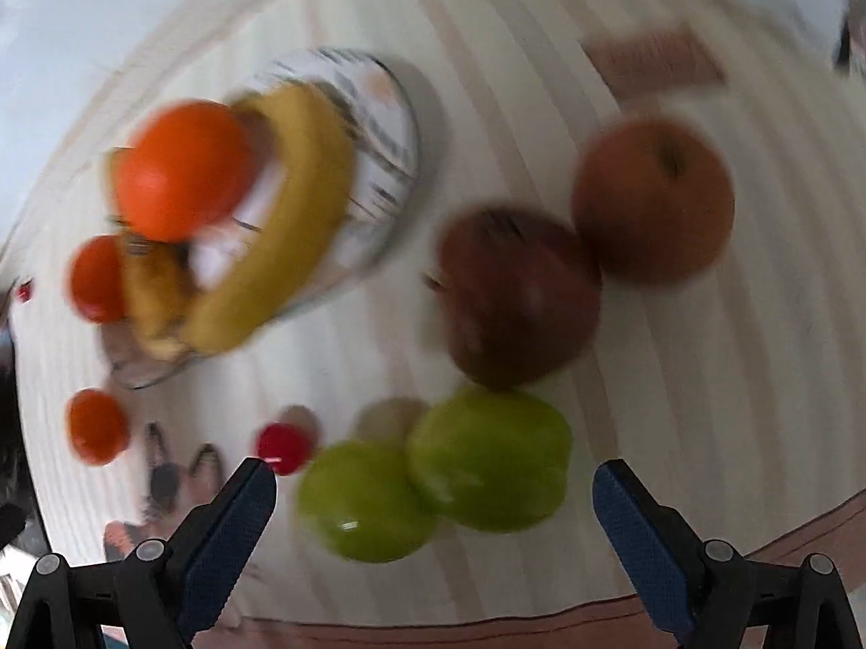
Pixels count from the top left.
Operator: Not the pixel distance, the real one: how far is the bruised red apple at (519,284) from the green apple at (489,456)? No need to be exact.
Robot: 0.06 m
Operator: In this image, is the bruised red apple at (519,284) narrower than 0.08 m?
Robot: yes
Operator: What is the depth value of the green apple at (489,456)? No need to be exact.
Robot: 0.15 m
